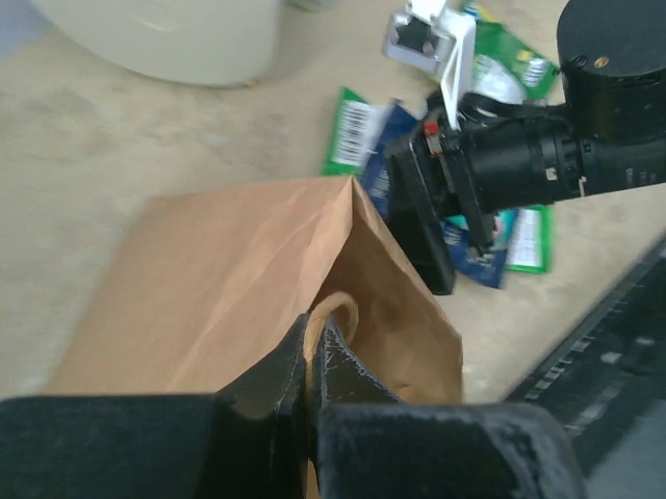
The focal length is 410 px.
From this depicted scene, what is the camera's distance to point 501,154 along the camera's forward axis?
0.231 metres

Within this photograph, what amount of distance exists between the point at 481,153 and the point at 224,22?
0.276 m

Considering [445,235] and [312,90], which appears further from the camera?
[312,90]

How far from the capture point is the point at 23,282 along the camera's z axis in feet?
1.441

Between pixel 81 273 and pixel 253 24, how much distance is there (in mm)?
323

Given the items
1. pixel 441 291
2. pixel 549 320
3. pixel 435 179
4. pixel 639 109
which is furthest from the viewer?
pixel 549 320

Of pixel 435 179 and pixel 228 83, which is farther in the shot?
pixel 228 83

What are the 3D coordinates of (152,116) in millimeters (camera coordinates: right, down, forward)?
(-224, -164, 483)

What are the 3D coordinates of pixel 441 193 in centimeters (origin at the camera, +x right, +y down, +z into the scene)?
(6.0, -3.4, 23.5)

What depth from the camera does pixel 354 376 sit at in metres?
0.086

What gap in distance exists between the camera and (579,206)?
527 mm

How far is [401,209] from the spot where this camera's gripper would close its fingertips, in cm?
11.8

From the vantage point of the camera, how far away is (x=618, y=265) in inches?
20.52

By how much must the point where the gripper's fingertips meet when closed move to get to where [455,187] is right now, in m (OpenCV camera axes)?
(0.077, -0.063, 0.089)

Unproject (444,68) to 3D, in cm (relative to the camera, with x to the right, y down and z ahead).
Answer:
(5.9, -10.2, 22.3)

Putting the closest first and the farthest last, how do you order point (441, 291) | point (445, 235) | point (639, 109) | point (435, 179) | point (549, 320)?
point (639, 109), point (435, 179), point (441, 291), point (445, 235), point (549, 320)

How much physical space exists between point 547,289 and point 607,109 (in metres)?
0.380

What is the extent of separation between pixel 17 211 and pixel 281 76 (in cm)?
34.5

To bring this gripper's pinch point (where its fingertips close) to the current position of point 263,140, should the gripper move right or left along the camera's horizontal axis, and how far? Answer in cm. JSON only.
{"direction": "left", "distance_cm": 8.3}

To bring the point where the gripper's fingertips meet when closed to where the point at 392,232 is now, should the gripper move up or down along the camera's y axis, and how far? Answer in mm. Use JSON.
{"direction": "up", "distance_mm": 38}

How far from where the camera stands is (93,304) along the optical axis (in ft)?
1.415

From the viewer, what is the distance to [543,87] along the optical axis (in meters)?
0.537

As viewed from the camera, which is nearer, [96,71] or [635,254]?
[96,71]

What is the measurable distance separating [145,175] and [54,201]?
0.103 metres

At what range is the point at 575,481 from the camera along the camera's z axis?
0.096ft

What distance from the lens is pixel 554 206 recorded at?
0.523m

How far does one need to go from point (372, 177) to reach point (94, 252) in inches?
12.74
